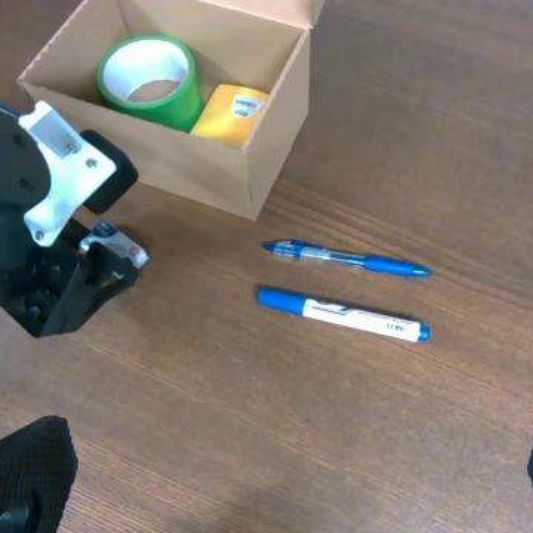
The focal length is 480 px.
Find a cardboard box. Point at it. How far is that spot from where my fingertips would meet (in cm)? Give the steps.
Where the fingertips would meet: at (302, 441), depth ≈ 9.5 cm
Cardboard box: at (246, 36), depth ≈ 42.8 cm
Forward = object depth - fingertip depth = 42.8 - 9.5 = 33.3 cm
Right of the fingertips ≈ -5.1 cm
Down from the fingertips ≈ -24.0 cm
Straight-line distance = sqrt(forward^2 + right^2 + down^2) = sqrt(33.3^2 + (-5.1)^2 + (-24.0)^2) = 41.4 cm
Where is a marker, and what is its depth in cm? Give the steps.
Position in the image: (407, 330)
Edges: (260, 296), (430, 335)
Apparent span = sqrt((430 - 260)^2 + (335 - 296)^2) = 174 px
Real span ≈ 13.9 cm
Distance = focal length * real span / apparent span = 480 * 13.9 / 174 = 38.3 cm
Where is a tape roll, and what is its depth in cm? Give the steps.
Position in the image: (151, 58)
Edges: (102, 61), (200, 91)
Apparent span = sqrt((200 - 102)^2 + (91 - 61)^2) = 102 px
Real span ≈ 9.3 cm
Distance = focal length * real span / apparent span = 480 * 9.3 / 102 = 43.8 cm
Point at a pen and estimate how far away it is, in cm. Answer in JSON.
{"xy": [293, 249], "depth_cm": 41.4}
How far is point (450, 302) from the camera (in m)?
0.405
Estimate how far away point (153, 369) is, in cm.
37.8
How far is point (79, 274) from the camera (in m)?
0.305
